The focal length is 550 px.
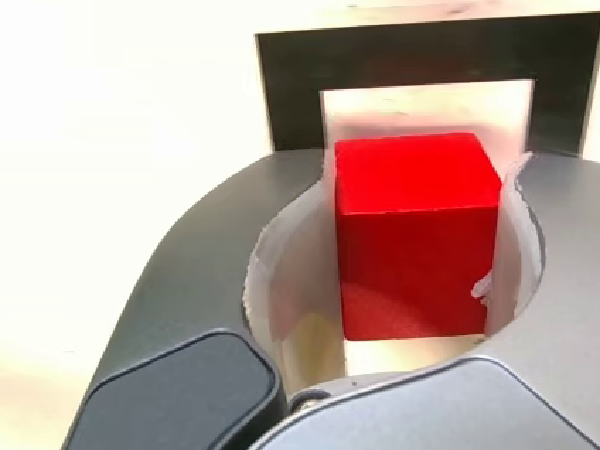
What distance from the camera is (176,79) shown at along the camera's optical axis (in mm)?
160

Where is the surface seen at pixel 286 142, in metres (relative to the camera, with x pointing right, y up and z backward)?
(-0.004, 0.025, -0.168)

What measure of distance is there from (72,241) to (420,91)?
0.133 m

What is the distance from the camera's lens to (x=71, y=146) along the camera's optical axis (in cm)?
17.9

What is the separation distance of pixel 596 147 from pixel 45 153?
170 millimetres

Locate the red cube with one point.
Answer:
[415,235]

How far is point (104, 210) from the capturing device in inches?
7.58

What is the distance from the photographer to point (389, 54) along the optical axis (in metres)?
0.147

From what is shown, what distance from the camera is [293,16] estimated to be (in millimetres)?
145

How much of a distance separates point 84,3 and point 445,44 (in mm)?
98

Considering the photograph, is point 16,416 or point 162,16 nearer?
point 162,16

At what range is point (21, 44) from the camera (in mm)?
161

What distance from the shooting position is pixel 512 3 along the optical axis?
135mm

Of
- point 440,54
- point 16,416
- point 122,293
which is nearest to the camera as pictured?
point 440,54

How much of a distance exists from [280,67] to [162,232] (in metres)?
0.076

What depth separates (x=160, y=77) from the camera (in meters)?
0.161

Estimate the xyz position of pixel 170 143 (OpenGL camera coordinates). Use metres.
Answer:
(-0.040, 0.025, -0.173)

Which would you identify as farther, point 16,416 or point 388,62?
point 16,416
